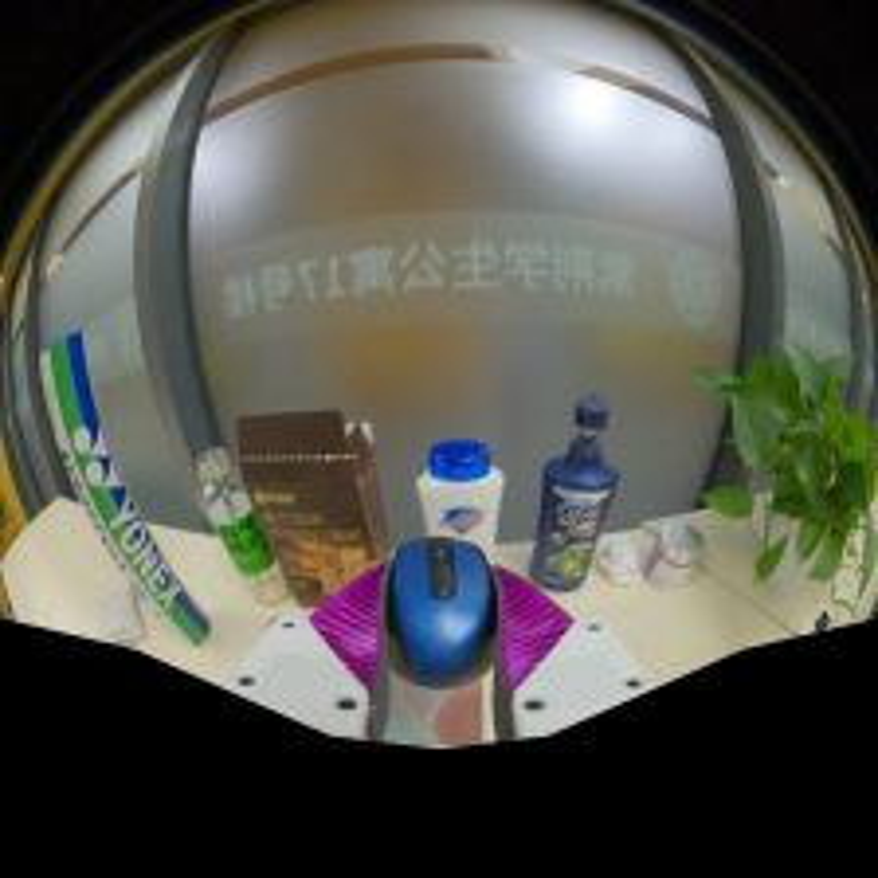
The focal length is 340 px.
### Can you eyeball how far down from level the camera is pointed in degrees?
26°

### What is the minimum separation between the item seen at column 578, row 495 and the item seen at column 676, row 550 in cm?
9.2 cm

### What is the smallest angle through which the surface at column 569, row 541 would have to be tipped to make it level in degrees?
90°

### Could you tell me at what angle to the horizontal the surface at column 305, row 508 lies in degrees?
90°

